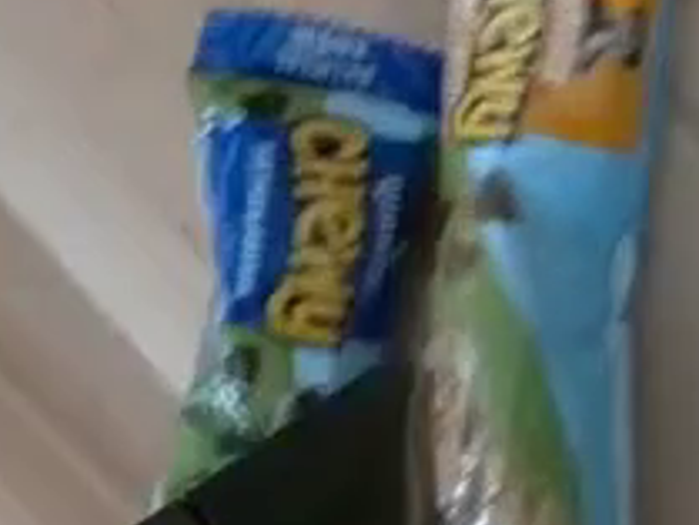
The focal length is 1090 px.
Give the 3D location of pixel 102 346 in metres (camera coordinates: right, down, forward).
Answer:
(-0.040, 0.014, 0.191)

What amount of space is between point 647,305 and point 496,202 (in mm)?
35

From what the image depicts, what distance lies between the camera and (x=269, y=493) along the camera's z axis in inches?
3.07

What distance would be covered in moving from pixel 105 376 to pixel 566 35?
0.096 meters

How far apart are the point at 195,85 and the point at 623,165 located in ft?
0.217

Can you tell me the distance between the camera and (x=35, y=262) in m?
0.196

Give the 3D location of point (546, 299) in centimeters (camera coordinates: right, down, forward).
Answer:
(2.5, 0.5, 13.6)

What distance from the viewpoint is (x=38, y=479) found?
193 millimetres

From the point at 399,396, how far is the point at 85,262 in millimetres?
107

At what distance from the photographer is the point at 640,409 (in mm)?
161

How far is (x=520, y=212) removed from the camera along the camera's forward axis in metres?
0.141

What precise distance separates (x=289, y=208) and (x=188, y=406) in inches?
1.29

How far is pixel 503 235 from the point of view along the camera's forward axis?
0.142 meters

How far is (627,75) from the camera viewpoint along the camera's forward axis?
0.482 ft

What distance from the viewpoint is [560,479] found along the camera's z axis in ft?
0.449

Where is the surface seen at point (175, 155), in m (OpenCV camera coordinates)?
(-0.028, -0.018, 0.189)

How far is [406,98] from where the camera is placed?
6.65 inches
